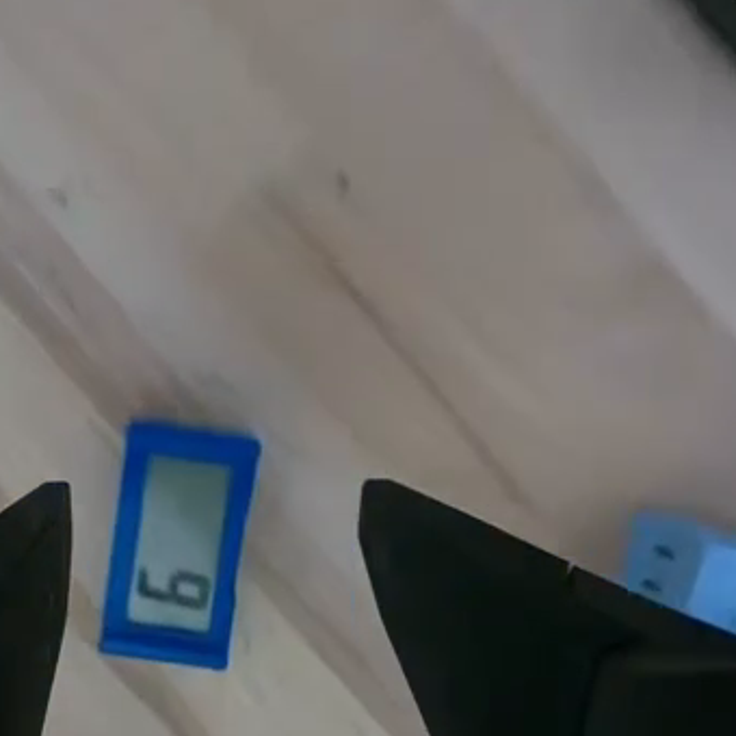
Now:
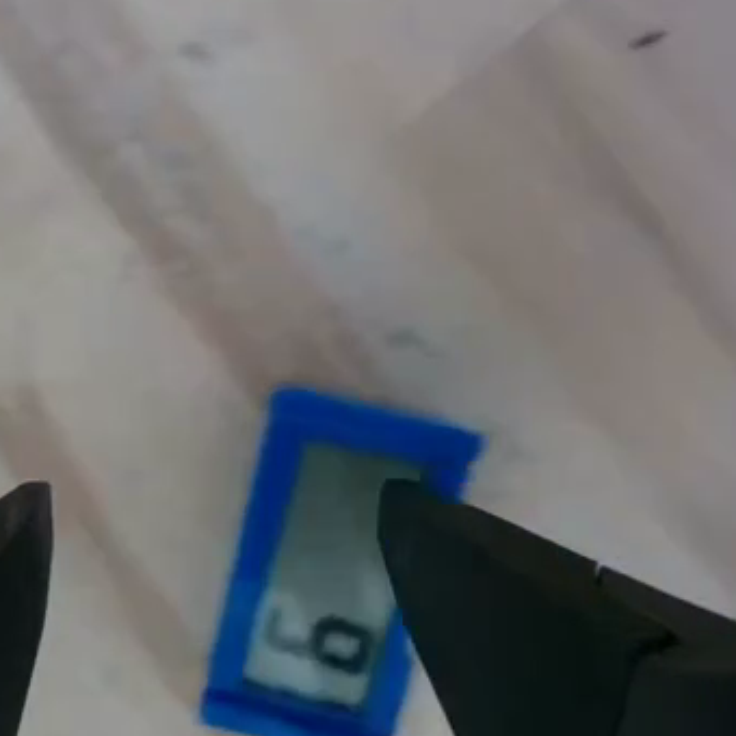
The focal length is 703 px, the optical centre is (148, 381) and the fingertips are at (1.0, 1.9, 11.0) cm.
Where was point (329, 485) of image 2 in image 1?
[168, 483]
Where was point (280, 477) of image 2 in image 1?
[138, 480]
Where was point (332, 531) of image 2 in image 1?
[173, 513]
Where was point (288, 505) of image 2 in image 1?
[143, 499]
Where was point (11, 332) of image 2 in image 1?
out of view
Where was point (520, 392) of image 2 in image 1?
[290, 411]
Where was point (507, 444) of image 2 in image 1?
[285, 446]
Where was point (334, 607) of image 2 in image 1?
[181, 564]
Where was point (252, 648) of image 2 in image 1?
[130, 598]
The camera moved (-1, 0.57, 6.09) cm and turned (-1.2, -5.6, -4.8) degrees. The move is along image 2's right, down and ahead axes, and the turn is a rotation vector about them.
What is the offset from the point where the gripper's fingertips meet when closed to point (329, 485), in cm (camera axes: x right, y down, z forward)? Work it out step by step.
In image 1: (168, 483)
Lens distortion: small
Without the rotation = (168, 483) rotated by (1.2, 5.6, 4.8) degrees = (229, 473)
Disparity in x = 229 - 329 = -100 px
Pixels from centre = 229 - 148 = 81 px
Depth = (focal length * move right - pixels from centre * move ahead) / disparity = (703 * (-1) - 81 * 6.09) / (-100) = (-703 - 493.29) / (-100) = -1196.29 / (-100) = 12.0 cm
Right of the camera = (x - centre x) * depth / focal length = (329 - 148) * 12.0 / 703 = 3.1 cm
Down from the camera = (y - centre y) * depth / focal length = (485 - 381) * 12.0 / 703 = 1.8 cm
Offset = (right, down, depth) - fingertips = (3.1, 1.8, 12.0) - (1.0, 1.9, 11.0) = (2.1, -0.1, 1.0) cm
Is that point where the fingertips would close? maybe
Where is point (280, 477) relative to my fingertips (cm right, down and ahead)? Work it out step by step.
In image 1: (138, 480)
Lens distortion: small
Without the rotation = (138, 480) rotated by (1.2, 5.6, 4.8) degrees = (199, 467)
Disparity in x = 199 - 280 = -81 px
Pixels from centre = 199 - 148 = 51 px
Depth = (focal length * move right - pixels from centre * move ahead) / disparity = (703 * (-1) - 51 * 6.09) / (-81) = (-703 - 310.59) / (-81) = -1013.59 / (-81) = 12.5 cm
Right of the camera = (x - centre x) * depth / focal length = (280 - 148) * 12.5 / 703 = 2.3 cm
Down from the camera = (y - centre y) * depth / focal length = (477 - 381) * 12.5 / 703 = 1.7 cm
Offset = (right, down, depth) - fingertips = (2.3, 1.7, 12.5) - (1.0, 1.9, 11.0) = (1.3, -0.2, 1.5) cm
Is that point where the fingertips would close? no
